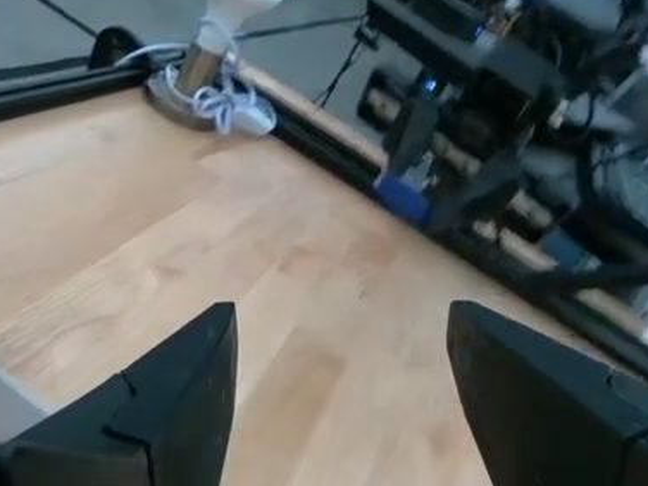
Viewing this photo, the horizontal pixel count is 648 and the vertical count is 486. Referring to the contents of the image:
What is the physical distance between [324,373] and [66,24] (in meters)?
2.749

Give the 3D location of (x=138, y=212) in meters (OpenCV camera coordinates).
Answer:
(-0.152, -0.025, 0.448)

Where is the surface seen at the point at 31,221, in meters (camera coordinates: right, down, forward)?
(-0.206, -0.015, 0.381)

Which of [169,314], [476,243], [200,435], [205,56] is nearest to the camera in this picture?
[200,435]

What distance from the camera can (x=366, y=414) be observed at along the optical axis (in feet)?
1.324

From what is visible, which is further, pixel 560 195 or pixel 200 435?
pixel 560 195

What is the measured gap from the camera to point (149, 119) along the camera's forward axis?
568 mm

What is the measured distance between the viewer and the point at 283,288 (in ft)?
1.531

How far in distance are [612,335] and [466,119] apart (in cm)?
39.9

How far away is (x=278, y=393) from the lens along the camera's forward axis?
377 millimetres

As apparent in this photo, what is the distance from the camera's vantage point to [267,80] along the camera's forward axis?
80.9cm

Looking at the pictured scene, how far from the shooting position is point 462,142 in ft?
1.427

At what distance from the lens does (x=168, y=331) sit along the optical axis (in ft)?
1.210

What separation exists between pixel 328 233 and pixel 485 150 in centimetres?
19.5

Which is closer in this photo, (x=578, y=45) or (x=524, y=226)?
(x=578, y=45)

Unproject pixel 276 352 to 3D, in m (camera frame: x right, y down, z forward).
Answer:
(-0.035, 0.079, 0.405)

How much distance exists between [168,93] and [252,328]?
309 millimetres

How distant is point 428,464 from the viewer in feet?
1.303

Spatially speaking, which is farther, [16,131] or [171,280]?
[16,131]

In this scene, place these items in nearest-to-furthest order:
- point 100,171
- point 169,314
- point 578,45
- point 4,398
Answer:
point 4,398 < point 169,314 < point 578,45 < point 100,171

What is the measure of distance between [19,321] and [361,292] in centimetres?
29.1

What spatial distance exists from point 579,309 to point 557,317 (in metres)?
0.040

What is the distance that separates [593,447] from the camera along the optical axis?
0.066 meters
